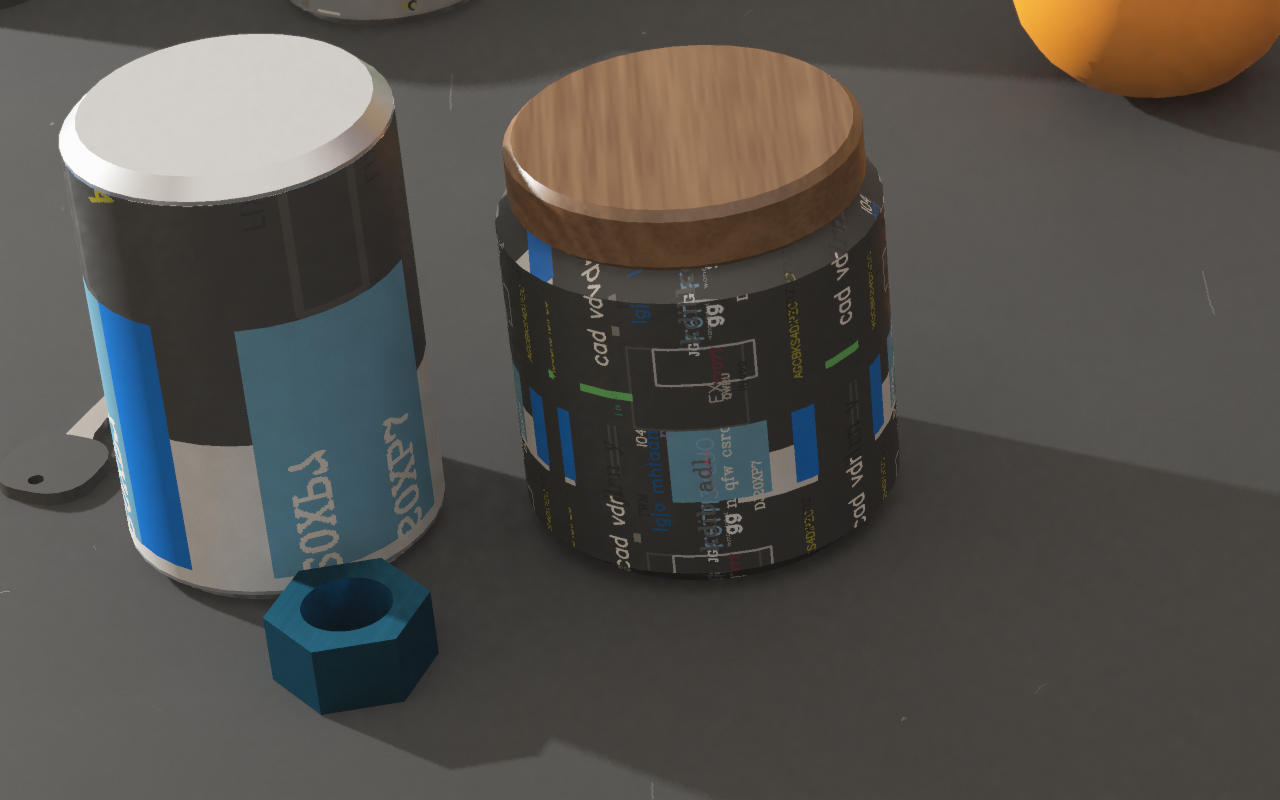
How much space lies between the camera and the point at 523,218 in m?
0.891

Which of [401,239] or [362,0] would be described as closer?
[401,239]

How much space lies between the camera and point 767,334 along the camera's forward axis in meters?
0.880

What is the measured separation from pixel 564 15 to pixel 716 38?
48mm

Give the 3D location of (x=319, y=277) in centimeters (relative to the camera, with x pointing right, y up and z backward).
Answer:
(-6.9, 2.7, -88.4)

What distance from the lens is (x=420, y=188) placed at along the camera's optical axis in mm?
1085

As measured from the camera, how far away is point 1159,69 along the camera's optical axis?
1061 mm

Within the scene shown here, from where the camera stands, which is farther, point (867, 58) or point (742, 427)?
point (867, 58)

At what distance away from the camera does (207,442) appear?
0.901 m

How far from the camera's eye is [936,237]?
3.410 feet

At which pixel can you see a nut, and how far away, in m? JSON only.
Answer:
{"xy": [351, 636], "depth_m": 0.882}

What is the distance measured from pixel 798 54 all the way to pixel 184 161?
29.6 centimetres

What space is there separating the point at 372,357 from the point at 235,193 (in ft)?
0.184

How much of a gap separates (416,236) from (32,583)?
17.0cm

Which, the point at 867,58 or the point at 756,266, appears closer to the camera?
the point at 756,266

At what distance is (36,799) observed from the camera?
870 mm

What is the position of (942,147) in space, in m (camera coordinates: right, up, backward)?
(0.080, 0.067, -1.079)

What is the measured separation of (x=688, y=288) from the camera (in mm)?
873
